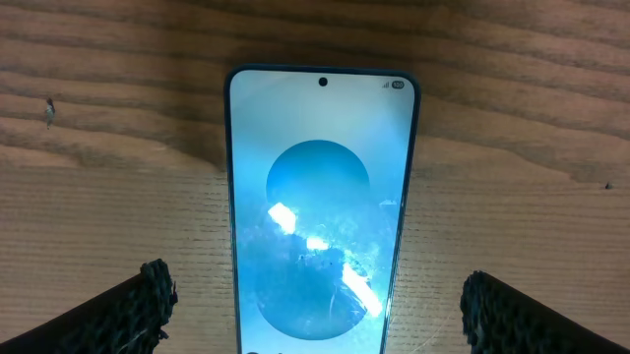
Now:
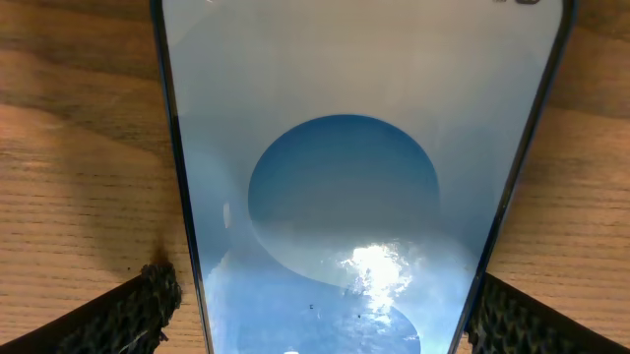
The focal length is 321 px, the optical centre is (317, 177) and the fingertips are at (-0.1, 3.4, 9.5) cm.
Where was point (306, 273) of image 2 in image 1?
[297, 233]
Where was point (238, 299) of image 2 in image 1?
[257, 253]
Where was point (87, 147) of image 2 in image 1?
[175, 161]
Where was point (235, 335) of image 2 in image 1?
[254, 281]
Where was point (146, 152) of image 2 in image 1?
[212, 164]
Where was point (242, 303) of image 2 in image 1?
[259, 255]
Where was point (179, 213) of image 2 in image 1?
[227, 199]
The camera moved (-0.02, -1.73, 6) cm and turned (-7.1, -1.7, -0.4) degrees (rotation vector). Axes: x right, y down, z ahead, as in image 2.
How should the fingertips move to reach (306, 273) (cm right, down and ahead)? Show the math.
Match in image 1: (297, 233)
Lens distortion: small
Corrected for the turn = (297, 233) rotated by (7.1, 1.7, 0.4) degrees = (307, 193)
Disparity in y = 193 - 273 = -80 px
Pixels from centre = 193 - 177 = 16 px
Depth = (focal length × move down - pixels from centre × move ahead) / disparity = (321 × (-1.73) - 16 × 6) / (-80) = (-555.33 - 96) / (-80) = -651.33 / (-80) = 8.1 cm
Right of the camera = (x - centre x) × depth / focal length = (306 - 317) × 8.1 / 321 = -0.3 cm
Down from the camera = (y - centre y) × depth / focal length = (273 - 177) × 8.1 / 321 = 2.4 cm
Offset = (right, down, depth) - fingertips = (-0.3, 2.4, 8.1) - (-0.1, 3.4, 9.5) = (-0.2, -1.0, -1.4) cm
Between the fingers? maybe
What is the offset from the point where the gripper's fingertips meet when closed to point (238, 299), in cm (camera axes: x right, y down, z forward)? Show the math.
Match in image 1: (257, 253)
Lens distortion: small
Corrected for the turn = (257, 253) rotated by (7.1, 1.7, 0.4) degrees = (268, 211)
Disparity in y = 211 - 299 = -88 px
Pixels from centre = 211 - 177 = 34 px
Depth = (focal length × move down - pixels from centre × move ahead) / disparity = (321 × (-1.73) - 34 × 6) / (-88) = (-555.33 - 204) / (-88) = -759.33 / (-88) = 8.6 cm
Right of the camera = (x - centre x) × depth / focal length = (238 - 317) × 8.6 / 321 = -2.1 cm
Down from the camera = (y - centre y) × depth / focal length = (299 - 177) × 8.6 / 321 = 3.3 cm
Offset = (right, down, depth) - fingertips = (-2.1, 3.3, 8.6) - (-0.1, 3.4, 9.5) = (-2.0, -0.1, -0.9) cm
Between the fingers? maybe
